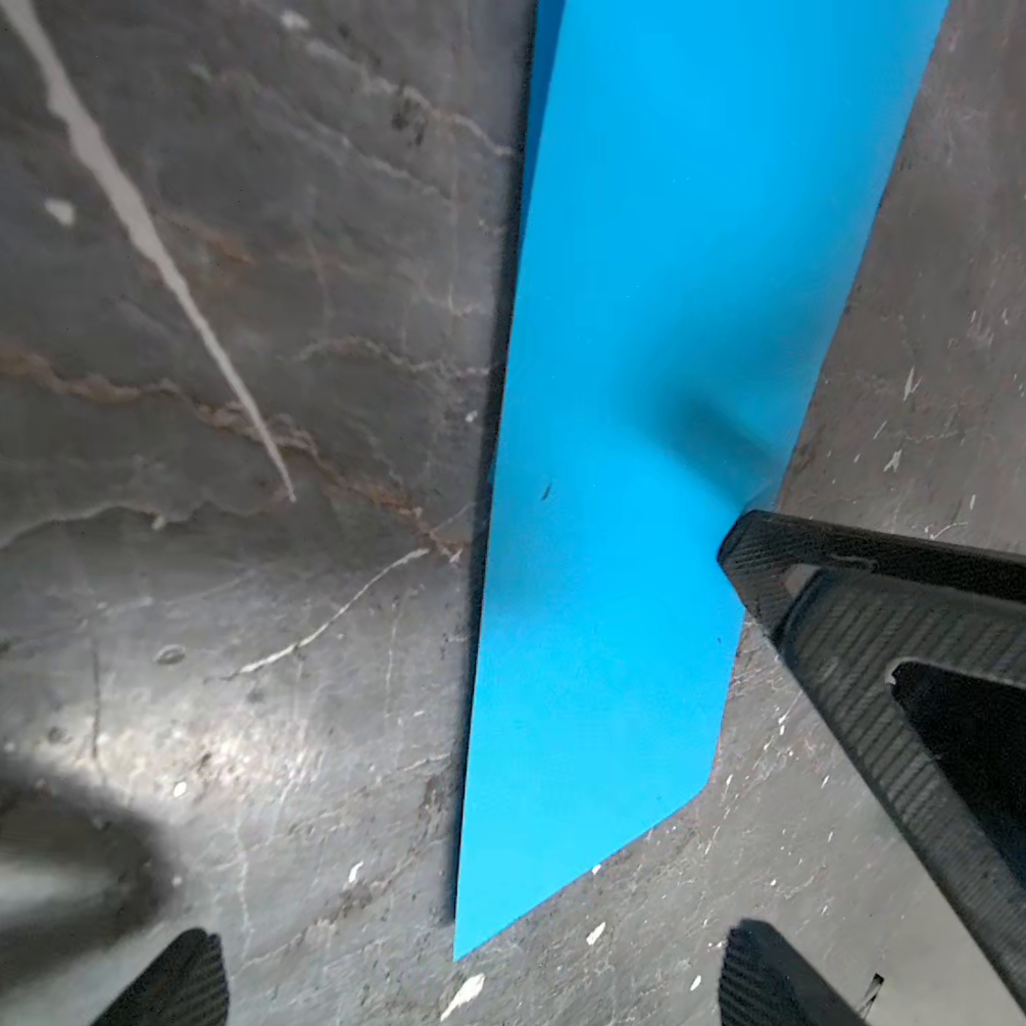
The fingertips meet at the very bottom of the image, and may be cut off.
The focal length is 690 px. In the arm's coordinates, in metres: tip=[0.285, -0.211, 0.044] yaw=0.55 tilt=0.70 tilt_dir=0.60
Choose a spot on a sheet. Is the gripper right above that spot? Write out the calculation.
Sheet: at (642, 426)
Where the gripper would land: (340, 832)
Offset right in the image ~ 0.069 m
Offset up in the image ~ 0.056 m
Image right, in the arm's axes = (cos(yaw), sin(yaw)) = (cos(0.55), sin(0.55)) = (0.853, 0.523)
Image up, in the arm's axes = (-sin(yaw), cos(yaw)) = (-0.523, 0.853)
Move = offset right * image right + offset up * image up = 0.069 * (0.853, 0.523) + 0.056 * (-0.523, 0.853) = (0.030, 0.084) m
Target = tip + move = (0.285, -0.211) + (0.030, 0.084) = (0.315, -0.127) m
Length of the move = sqrt(0.030**2 + 0.084**2) = 0.089 m
Lined up (within 0.02 m)? 0.089 >= 0.02, so no
